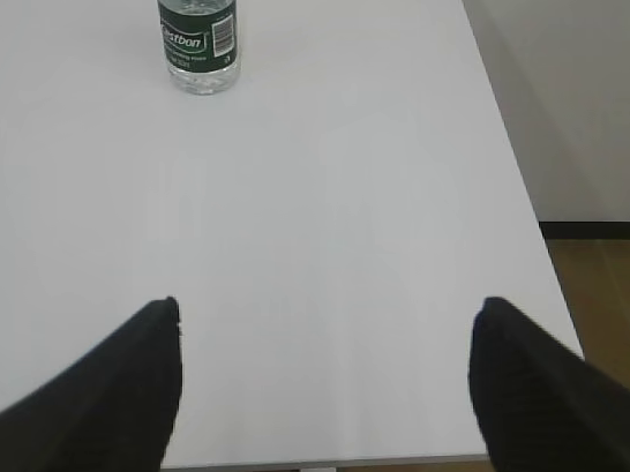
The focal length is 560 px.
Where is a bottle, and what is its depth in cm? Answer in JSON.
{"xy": [196, 19], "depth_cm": 39.3}
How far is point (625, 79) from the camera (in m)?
0.917
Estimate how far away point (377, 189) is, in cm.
41.2
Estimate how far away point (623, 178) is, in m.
1.146
